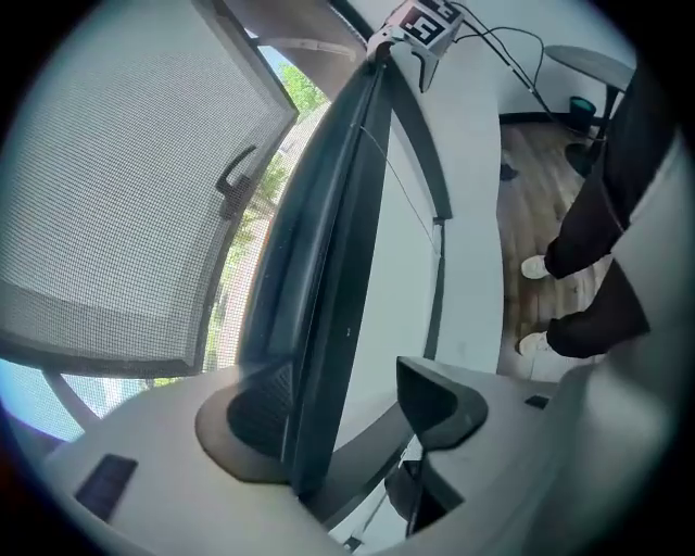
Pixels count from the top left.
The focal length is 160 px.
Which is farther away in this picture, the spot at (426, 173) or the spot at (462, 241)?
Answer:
the spot at (462, 241)
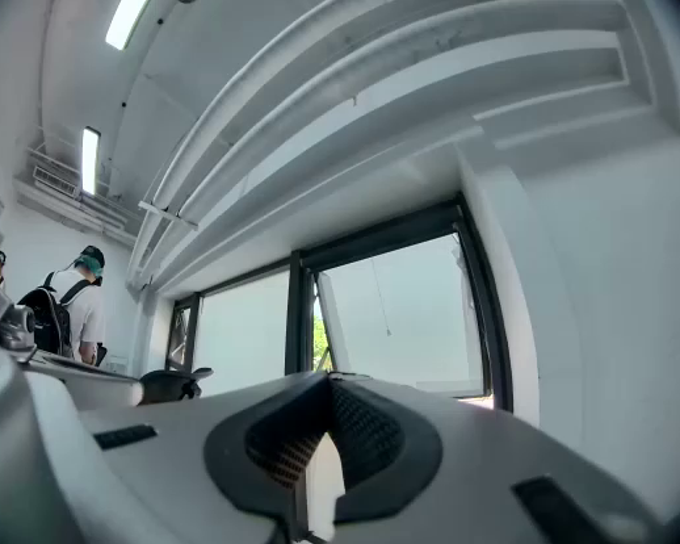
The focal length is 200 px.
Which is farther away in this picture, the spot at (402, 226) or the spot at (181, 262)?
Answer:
the spot at (181, 262)
